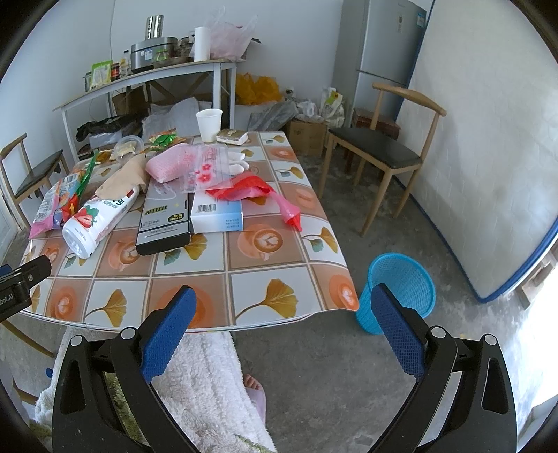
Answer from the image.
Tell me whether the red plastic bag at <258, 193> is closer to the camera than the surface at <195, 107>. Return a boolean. true
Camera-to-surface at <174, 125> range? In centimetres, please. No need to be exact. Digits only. 126
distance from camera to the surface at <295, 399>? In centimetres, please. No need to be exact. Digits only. 48
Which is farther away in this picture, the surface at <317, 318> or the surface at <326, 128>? surface at <326, 128>
